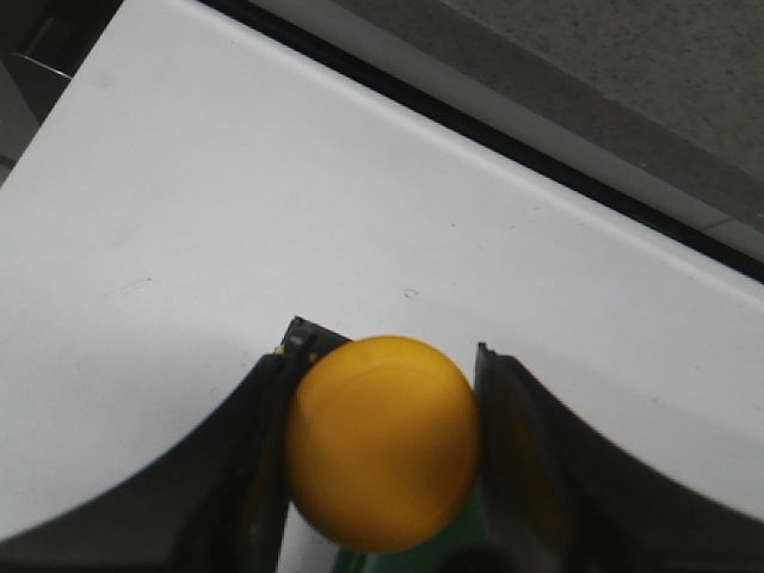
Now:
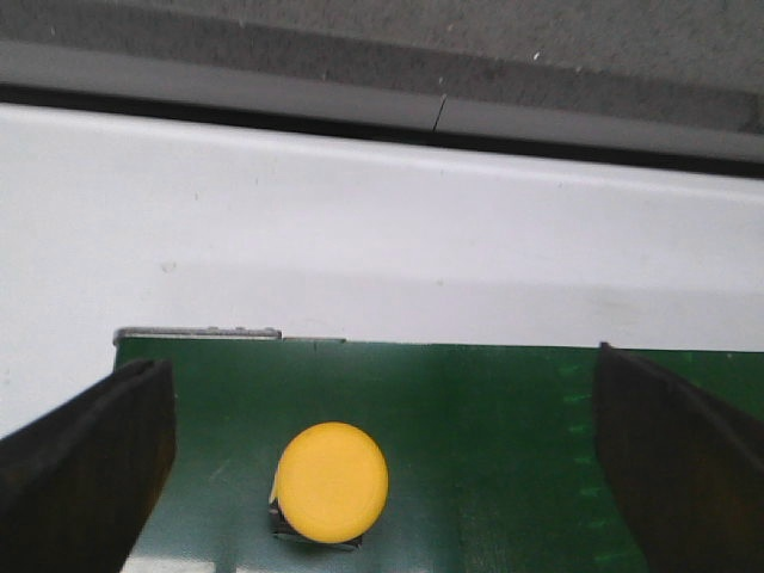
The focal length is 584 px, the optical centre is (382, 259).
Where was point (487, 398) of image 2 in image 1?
out of view
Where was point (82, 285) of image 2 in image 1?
[332, 290]
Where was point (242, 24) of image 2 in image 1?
[607, 99]
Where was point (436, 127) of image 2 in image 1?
[703, 230]
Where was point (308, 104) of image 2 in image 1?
[596, 167]
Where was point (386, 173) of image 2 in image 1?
[634, 262]
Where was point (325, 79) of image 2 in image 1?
[640, 165]
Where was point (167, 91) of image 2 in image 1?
[465, 102]
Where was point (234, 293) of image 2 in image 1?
[463, 347]
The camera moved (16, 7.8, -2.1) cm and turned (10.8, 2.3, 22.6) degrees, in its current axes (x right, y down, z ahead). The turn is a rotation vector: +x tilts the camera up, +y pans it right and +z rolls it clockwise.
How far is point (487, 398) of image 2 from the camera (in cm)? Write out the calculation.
In image 1: out of view, so can't triangulate
Estimated depth ≈ 29.5 cm
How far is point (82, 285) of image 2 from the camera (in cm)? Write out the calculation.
In image 1: (332, 290)
Lens distortion: small
Corrected for the turn = (332, 290) rotated by (-10.8, -2.3, -22.6) degrees = (345, 423)
Parallax in x = 345 − 82 = 263 px
Pixels from centre = 345 − 382 = -37 px
Depth = (focal length × move right − pixels from centre × move ahead) ÷ parallax = (584 × 16 − (-37) × (-2.1)) ÷ 263 = (9344 − 77.7) ÷ 263 = 9266.3 ÷ 263 = 35.2 cm
